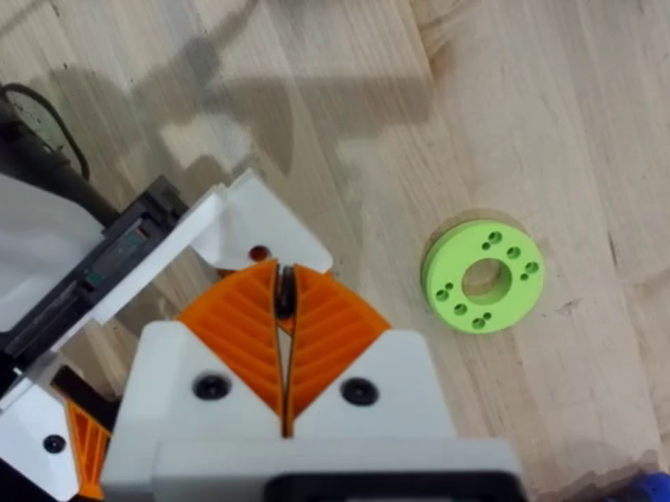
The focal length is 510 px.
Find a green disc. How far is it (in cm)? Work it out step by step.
Location: (482, 313)
Edges: (422, 276), (542, 276)
Size in the image = 542 - 422 = 120 px
Actual size ~ 9.0 cm
Distance = focal length * actual size / size in the image = 510 * 9.0 / 120 = 38.2 cm
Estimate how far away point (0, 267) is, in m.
0.171
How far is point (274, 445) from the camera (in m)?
0.097
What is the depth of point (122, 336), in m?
0.421
